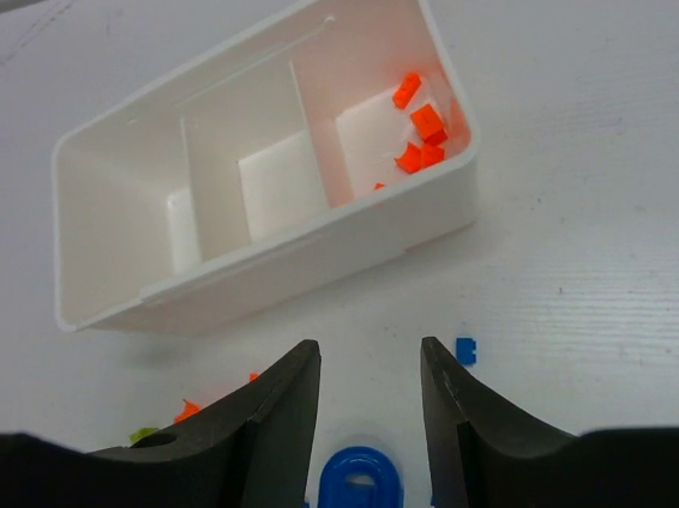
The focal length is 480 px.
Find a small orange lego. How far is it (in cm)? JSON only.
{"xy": [409, 161], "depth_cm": 32.0}
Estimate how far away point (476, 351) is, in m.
0.29
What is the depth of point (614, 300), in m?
0.27
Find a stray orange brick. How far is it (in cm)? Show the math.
Pixel: (406, 91)
Edges: (397, 105), (417, 74)
Size in the image = √((417 − 397)² + (105 − 74)²) = 37 px
True size ≈ 2.6 cm
Depth = focal length × true size / size in the image = 480 × 2.6 / 37 = 33.7 cm
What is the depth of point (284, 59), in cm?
29.9
